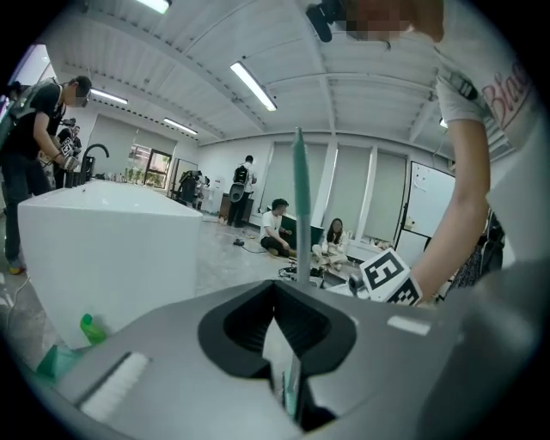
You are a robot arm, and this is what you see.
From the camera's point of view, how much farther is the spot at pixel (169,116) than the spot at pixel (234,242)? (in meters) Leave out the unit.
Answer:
0.99
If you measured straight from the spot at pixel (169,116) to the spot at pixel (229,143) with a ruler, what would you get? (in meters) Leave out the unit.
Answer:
2.25
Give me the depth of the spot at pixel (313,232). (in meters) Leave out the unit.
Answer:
2.23
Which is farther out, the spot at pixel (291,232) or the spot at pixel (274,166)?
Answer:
spot at pixel (274,166)
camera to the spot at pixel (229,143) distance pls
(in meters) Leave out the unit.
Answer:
4.09
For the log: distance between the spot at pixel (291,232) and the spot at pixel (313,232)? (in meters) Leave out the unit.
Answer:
0.38
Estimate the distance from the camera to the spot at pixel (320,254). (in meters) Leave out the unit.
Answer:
1.91
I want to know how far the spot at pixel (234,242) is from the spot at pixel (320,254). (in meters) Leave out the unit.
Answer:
1.31
